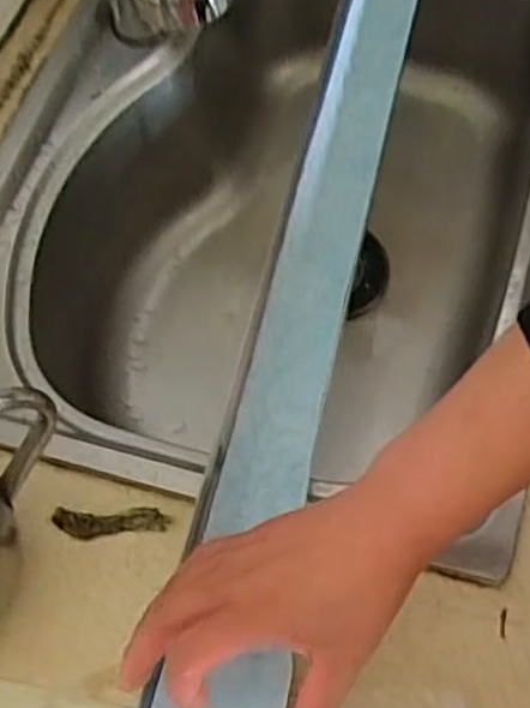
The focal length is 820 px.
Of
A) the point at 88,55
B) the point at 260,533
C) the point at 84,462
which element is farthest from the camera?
the point at 88,55

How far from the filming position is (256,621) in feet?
1.15

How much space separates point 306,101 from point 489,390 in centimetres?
60.4

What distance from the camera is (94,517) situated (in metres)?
0.51

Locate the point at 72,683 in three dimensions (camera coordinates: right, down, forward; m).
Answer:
(-0.107, 0.187, 0.469)

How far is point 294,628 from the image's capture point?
349mm

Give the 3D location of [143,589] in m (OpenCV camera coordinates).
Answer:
(-0.070, 0.140, 0.488)

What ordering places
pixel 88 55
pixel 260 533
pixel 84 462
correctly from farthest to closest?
1. pixel 88 55
2. pixel 84 462
3. pixel 260 533

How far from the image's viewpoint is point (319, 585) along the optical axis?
347 mm

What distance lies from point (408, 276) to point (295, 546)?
1.593ft

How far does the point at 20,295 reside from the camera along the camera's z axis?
619 mm

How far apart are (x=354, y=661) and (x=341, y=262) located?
281 mm

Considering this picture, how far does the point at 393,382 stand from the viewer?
2.402ft

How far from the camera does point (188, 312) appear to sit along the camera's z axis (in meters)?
0.79

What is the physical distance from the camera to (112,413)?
71.7 cm

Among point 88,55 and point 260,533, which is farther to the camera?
point 88,55

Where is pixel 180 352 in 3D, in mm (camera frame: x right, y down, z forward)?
(-75, 1, 766)

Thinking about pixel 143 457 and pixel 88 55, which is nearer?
pixel 143 457

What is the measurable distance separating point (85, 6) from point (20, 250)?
0.25 meters

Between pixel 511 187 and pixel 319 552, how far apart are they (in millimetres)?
557

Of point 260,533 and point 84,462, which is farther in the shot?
point 84,462

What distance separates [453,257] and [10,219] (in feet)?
1.35

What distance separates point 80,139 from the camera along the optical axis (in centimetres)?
66.3
